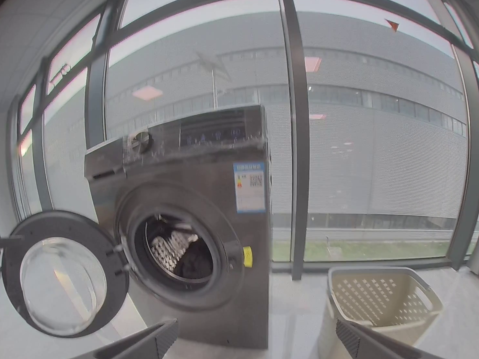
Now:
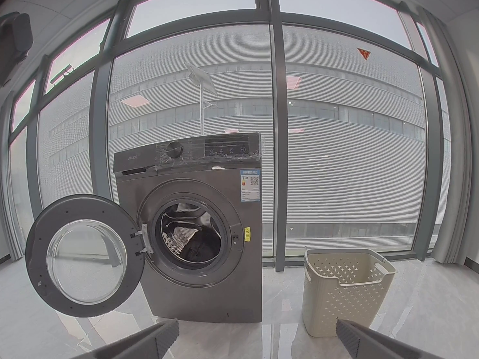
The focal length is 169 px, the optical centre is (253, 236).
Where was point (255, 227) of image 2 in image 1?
[259, 243]
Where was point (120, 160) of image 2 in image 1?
[90, 161]
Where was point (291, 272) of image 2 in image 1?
[310, 281]
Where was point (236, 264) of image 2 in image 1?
[235, 291]
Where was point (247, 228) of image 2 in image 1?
[247, 248]
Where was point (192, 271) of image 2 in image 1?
[185, 292]
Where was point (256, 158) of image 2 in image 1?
[257, 145]
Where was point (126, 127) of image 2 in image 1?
[123, 118]
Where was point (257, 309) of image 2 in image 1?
[262, 337]
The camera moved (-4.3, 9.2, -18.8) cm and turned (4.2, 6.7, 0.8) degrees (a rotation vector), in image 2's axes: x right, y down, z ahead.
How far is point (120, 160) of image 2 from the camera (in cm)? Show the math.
In image 1: (90, 161)
Lens distortion: too large to triangulate
Estimated depth ≈ 51.4 cm
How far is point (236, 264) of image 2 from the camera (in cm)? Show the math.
In image 1: (235, 291)
Lens distortion: small
Corrected for the turn = (235, 291) rotated by (-4.2, -6.7, -0.8) degrees = (215, 307)
Disparity in y = 307 − 264 = 43 px
Pixels from centre = 307 − 236 = 71 px
Depth = (focal length × move down − pixels from centre × move ahead) / disparity = (169 × 9.2 − 71 × (-18.8)) / 43 = (1554.8 − (-1334.8)) / 43 = 2889.6 / 43 = 67.2 cm
